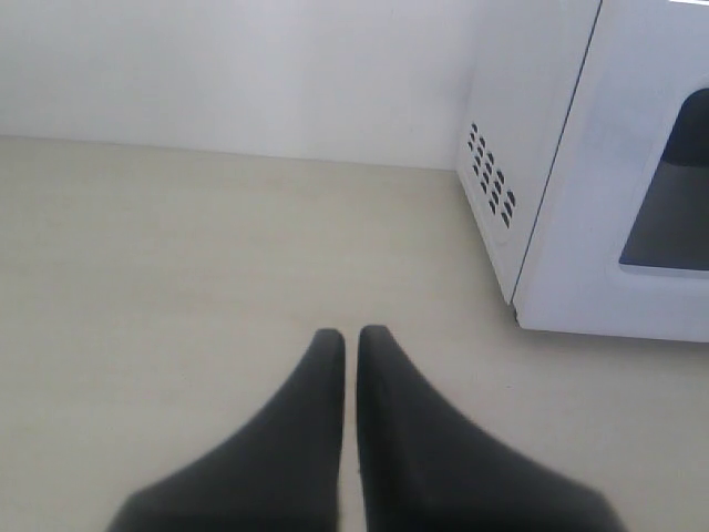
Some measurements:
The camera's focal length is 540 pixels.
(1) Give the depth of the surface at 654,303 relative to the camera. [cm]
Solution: ~39.3 centimeters
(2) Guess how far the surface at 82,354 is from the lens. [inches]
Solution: ~15.2 inches
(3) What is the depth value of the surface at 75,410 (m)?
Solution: ~0.345 meters
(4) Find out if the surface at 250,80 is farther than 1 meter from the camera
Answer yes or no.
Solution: no
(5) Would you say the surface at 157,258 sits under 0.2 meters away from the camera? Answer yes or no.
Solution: no
